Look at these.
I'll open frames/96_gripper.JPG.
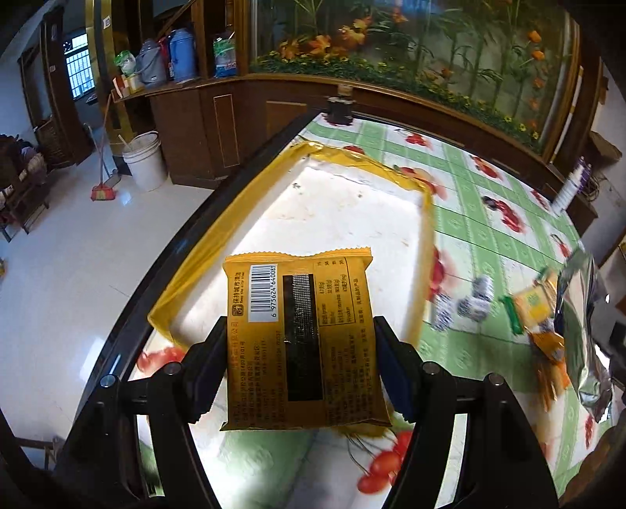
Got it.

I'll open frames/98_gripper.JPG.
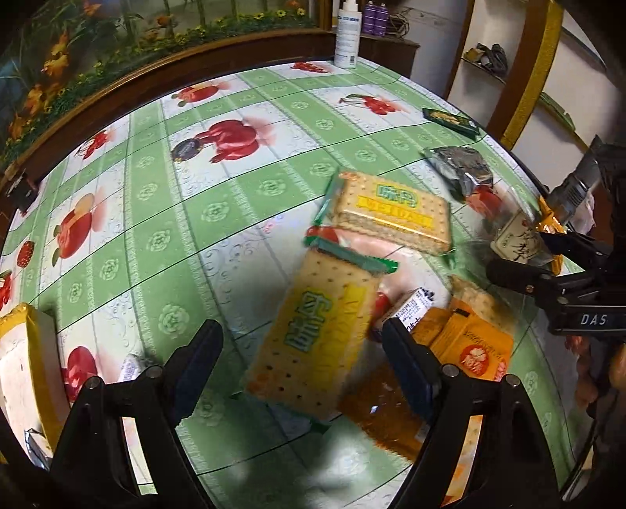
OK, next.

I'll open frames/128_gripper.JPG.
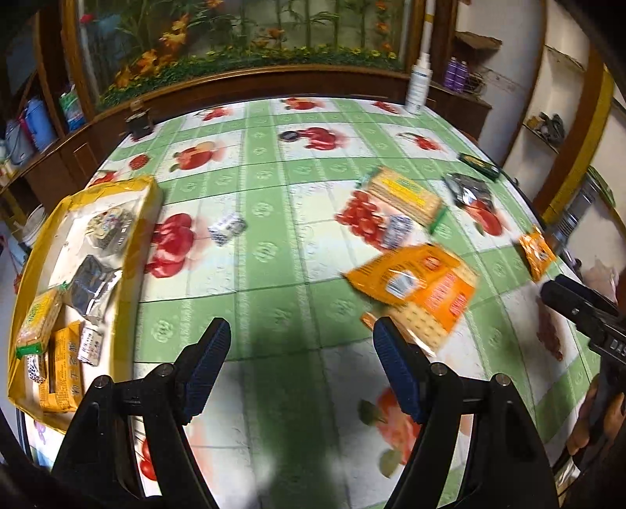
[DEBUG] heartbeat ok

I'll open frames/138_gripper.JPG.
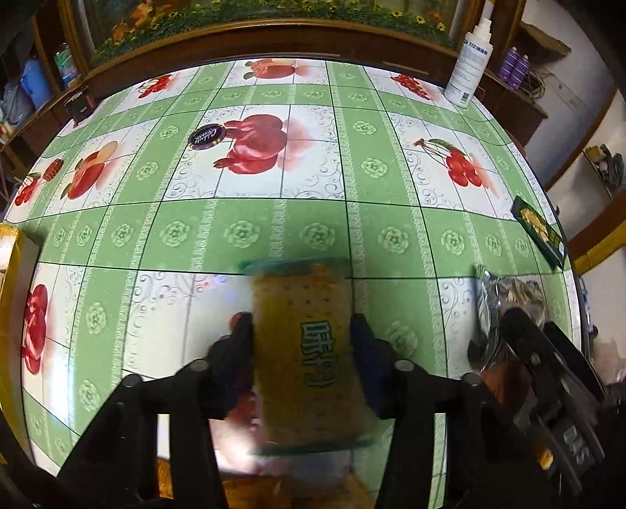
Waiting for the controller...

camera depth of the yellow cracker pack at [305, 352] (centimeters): 10.2
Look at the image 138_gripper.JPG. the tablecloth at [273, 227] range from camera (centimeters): 15.6
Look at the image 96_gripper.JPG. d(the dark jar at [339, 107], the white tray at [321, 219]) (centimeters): 34.4
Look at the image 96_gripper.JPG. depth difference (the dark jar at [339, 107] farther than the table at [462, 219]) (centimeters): 15.5
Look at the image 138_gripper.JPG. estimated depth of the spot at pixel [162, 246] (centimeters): 14.7
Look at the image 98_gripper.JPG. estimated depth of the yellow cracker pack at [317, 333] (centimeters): 11.5
